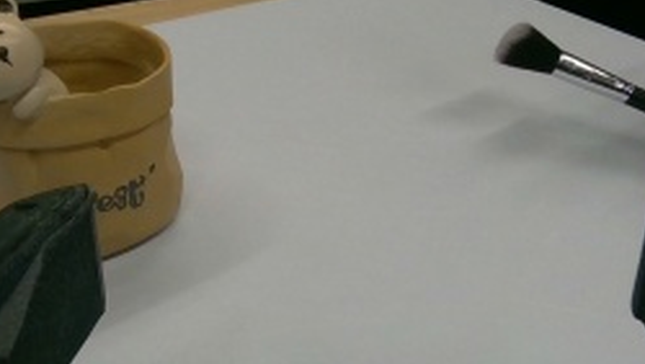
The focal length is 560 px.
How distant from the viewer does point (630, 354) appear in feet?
0.732

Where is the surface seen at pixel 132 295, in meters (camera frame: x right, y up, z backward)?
(-0.074, -0.044, -0.218)

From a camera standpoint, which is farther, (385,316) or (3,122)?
(385,316)

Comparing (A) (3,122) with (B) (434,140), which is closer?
(A) (3,122)

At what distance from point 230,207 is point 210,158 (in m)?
0.042

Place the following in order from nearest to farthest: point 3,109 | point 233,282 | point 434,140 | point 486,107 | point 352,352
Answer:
point 3,109 < point 352,352 < point 233,282 < point 434,140 < point 486,107

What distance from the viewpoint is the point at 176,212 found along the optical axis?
0.826 ft

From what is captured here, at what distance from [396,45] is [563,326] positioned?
0.912 feet

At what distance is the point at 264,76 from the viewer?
0.380 m

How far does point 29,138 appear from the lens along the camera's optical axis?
185mm

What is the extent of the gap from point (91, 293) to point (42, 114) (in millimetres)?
121

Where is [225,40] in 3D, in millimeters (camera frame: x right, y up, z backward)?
(-73, 107, -422)

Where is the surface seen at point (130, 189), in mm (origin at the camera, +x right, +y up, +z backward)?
(-75, -3, -216)

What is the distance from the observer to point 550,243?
27.3 centimetres

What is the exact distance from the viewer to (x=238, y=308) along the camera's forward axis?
0.219 m

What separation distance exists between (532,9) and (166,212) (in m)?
0.466

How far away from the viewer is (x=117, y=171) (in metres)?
0.208

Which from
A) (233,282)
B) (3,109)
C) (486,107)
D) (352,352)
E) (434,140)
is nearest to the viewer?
(3,109)

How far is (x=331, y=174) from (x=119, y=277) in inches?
4.77

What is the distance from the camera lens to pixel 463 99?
0.384 metres

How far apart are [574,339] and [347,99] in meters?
0.201

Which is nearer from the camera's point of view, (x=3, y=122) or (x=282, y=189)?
(x=3, y=122)

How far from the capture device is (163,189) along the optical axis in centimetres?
23.3
